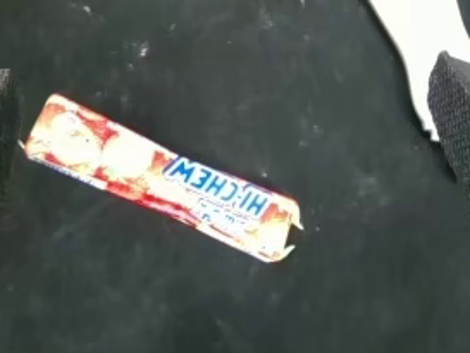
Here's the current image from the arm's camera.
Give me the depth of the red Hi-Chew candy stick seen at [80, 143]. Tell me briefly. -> Looks like 0.247 m.
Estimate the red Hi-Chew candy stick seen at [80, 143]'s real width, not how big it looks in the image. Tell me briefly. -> 0.027 m or so.
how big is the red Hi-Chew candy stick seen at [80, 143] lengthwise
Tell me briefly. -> About 0.123 m, I think.
